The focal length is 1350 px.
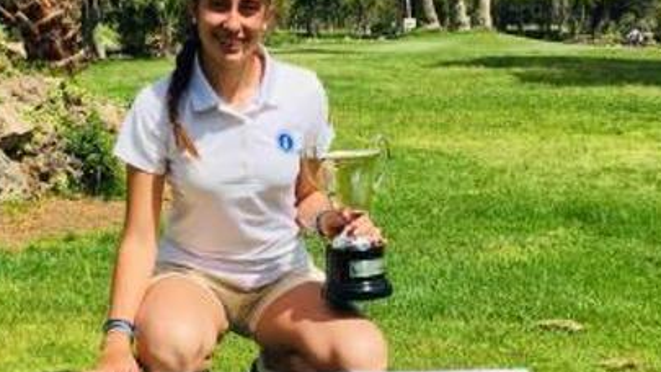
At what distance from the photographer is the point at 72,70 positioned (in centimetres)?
1595

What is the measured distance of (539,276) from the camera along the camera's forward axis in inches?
250

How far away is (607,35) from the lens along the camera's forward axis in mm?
76267

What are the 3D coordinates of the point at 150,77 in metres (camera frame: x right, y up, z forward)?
(-2.49, 1.51, 18.60)

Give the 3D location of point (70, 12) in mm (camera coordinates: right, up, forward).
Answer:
(-3103, 2082, 15925)

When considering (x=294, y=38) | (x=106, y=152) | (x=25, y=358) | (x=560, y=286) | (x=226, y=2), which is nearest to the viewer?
(x=226, y=2)

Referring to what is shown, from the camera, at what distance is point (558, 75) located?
60.2 ft

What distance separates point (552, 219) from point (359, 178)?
14.4ft

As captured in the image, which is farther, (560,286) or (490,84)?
(490,84)

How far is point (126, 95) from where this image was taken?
15.3 m

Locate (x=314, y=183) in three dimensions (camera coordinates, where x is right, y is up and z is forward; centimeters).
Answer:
(-5, 1, 388)

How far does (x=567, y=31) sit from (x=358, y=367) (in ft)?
256

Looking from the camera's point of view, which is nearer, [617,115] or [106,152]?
[106,152]

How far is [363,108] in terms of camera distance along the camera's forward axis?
47.9 feet

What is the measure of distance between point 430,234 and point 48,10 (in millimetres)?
9421

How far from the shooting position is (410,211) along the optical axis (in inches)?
323

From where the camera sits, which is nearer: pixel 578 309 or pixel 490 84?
pixel 578 309

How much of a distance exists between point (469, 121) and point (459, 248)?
20.8ft

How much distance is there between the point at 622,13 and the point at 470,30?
1808 inches

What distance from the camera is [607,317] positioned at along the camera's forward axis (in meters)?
5.59

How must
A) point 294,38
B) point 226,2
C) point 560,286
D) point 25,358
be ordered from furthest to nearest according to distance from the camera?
point 294,38 → point 560,286 → point 25,358 → point 226,2

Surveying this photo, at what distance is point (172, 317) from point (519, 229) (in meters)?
4.36

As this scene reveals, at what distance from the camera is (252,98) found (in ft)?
12.0
